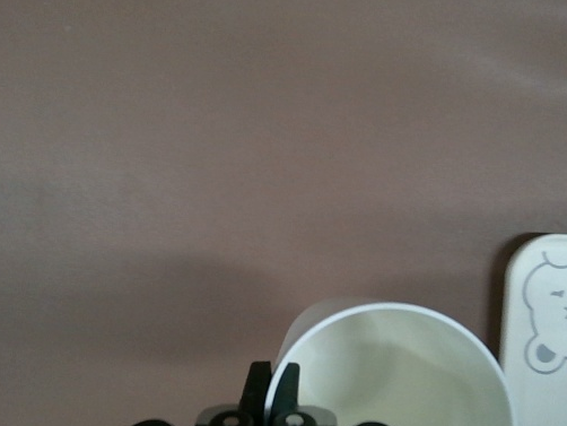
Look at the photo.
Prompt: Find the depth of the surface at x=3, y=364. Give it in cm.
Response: 30.1

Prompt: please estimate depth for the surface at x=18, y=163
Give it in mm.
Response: 302

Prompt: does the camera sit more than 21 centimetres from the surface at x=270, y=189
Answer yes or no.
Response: Yes

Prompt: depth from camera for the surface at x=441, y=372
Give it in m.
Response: 0.170

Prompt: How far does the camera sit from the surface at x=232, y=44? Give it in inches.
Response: 12.0

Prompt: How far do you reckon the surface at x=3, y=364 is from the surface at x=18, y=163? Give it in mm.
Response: 138

